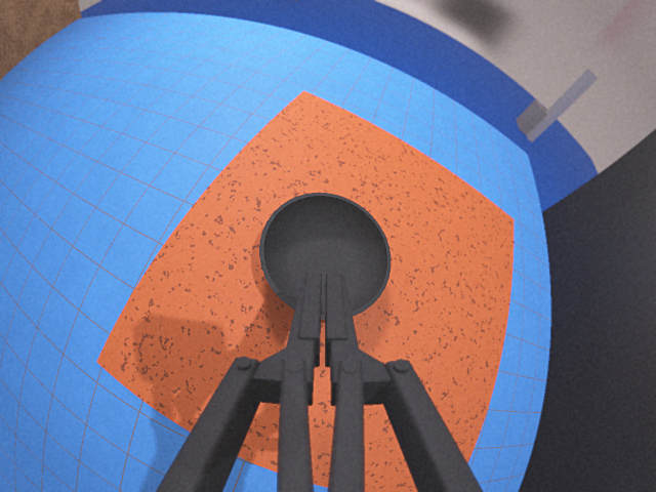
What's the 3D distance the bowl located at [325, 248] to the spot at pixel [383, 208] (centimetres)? ~7.5 cm
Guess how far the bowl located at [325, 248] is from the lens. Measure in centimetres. ~20.7 cm
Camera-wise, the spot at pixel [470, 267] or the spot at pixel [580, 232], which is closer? the spot at pixel [470, 267]
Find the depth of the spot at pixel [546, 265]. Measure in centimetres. ~29.1 cm
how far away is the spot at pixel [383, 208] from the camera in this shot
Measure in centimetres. ~24.3 cm
